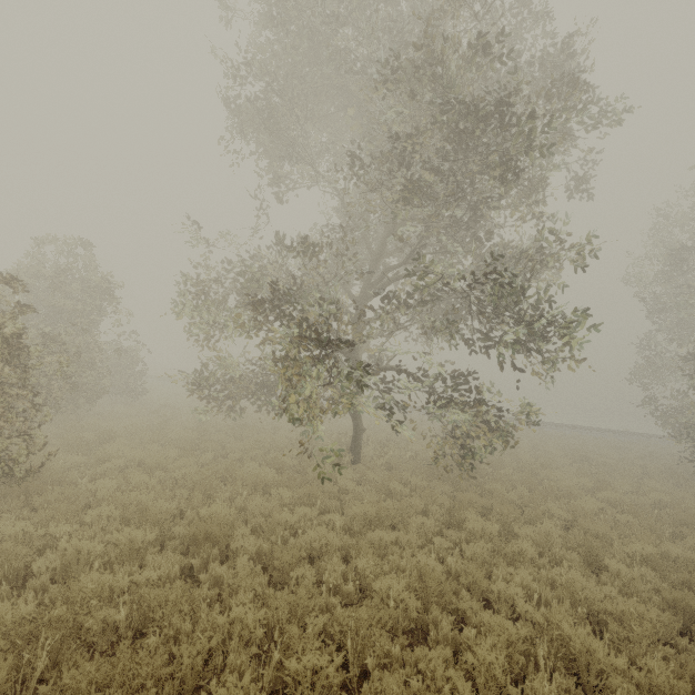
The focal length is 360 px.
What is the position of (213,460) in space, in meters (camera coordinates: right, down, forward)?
(-4.13, 3.49, 10.94)

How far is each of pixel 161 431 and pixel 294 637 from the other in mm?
11683

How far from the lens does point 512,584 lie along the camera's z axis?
563 cm

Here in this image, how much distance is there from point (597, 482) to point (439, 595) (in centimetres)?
1066

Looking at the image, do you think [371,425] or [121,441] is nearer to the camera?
[121,441]

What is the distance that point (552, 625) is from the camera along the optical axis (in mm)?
4630

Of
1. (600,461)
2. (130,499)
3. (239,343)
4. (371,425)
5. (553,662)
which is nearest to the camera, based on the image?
(553,662)

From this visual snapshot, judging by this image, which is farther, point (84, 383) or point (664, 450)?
point (664, 450)

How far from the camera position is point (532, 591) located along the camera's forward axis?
596 cm

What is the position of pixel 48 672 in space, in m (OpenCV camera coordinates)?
(-3.14, 3.41, 3.70)

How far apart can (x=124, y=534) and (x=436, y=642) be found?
4.92 meters

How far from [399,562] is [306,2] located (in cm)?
1488

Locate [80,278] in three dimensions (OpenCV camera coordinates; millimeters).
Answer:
(-11117, -2873, 14809)

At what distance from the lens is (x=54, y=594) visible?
14.0ft

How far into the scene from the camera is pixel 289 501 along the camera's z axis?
8.57m

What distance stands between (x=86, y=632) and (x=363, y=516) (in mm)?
4990

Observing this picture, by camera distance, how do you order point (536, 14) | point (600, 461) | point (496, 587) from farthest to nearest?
point (600, 461)
point (536, 14)
point (496, 587)

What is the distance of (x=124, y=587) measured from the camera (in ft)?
15.1

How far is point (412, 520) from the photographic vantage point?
7937mm

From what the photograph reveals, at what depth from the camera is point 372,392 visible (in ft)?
34.9

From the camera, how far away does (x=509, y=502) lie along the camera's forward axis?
10.3 m

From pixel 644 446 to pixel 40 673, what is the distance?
30.7m

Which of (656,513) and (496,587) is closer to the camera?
(496,587)
